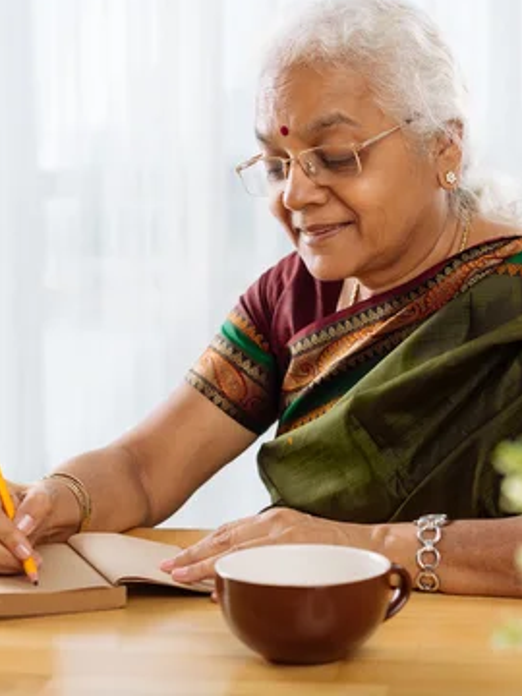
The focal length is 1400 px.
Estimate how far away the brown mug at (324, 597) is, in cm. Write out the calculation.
Endpoints: (215, 591), (411, 591)
Physical span ≈ 16.2 cm
Span in the image = 411 - 215 = 196 px
Depth = focal length × physical span / span in the image = 1400 × 16.2 / 196 = 115.7 cm
